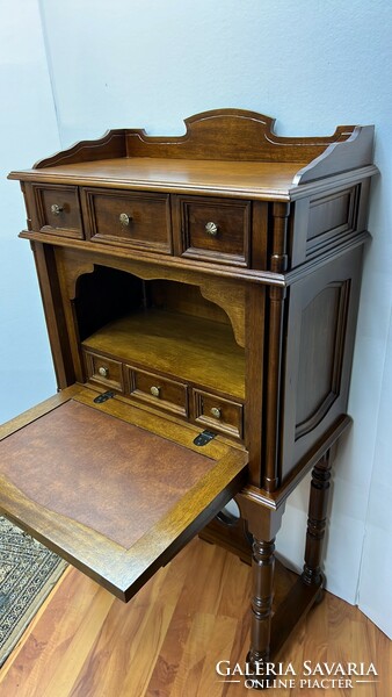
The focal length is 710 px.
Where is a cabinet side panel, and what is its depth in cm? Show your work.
Pixel: (318, 354)
Opposite edges: (283, 480), (348, 252)
Span in pixels = √((348 − 283)² + (480 − 252)²) = 237 px
Physical span ≈ 59.1 cm
Distance = focal length × physical span / span in pixels = 710 × 59.1 / 237 = 177.1 cm
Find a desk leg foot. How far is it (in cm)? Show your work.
Pixel: (261, 605)
Opposite edges: (258, 681), (263, 540)
Span in pixels = √((263 − 258)² + (681 − 540)²) = 141 px
Physical span ≈ 37.9 cm
Distance = focal length × physical span / span in pixels = 710 × 37.9 / 141 = 190.8 cm
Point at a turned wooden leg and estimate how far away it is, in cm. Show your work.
Pixel: (317, 521)
Opposite edges: (310, 584), (327, 451)
Span in pixels = √((327 − 310)² + (584 − 451)²) = 134 px
Physical span ≈ 41.7 cm
Distance = focal length × physical span / span in pixels = 710 × 41.7 / 134 = 220.9 cm
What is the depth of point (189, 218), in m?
1.582
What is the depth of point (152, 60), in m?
1.996
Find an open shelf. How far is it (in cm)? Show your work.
Pixel: (176, 347)
Opposite edges: (100, 329), (244, 365)
Span in pixels = √((244 − 100)² + (365 − 329)²) = 148 px
Physical span ≈ 41.3 cm
Distance = focal length × physical span / span in pixels = 710 × 41.3 / 148 = 198.1 cm
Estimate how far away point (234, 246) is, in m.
1.537
